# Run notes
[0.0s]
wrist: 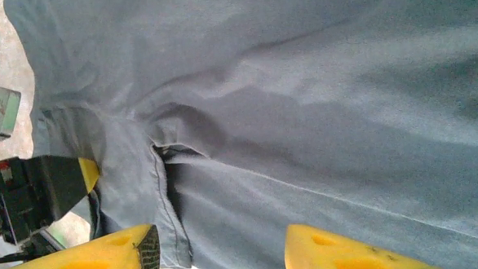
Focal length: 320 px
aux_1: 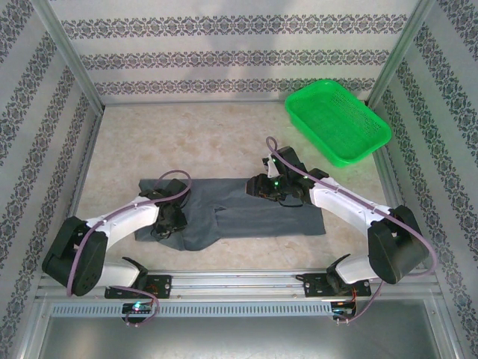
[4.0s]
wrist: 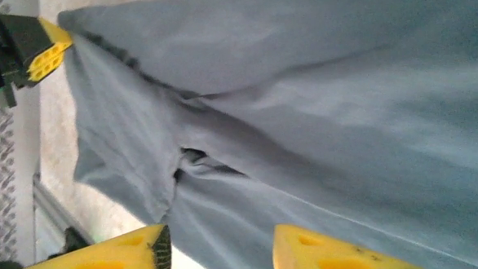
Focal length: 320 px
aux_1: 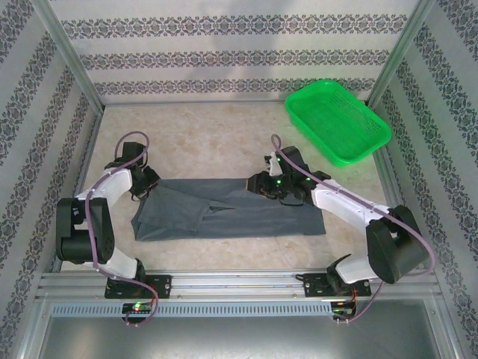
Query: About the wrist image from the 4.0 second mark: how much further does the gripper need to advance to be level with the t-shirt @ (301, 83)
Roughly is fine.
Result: Roughly 5 inches.
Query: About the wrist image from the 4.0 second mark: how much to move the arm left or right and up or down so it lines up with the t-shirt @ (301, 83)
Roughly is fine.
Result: Right 2 inches, then up 0 inches.
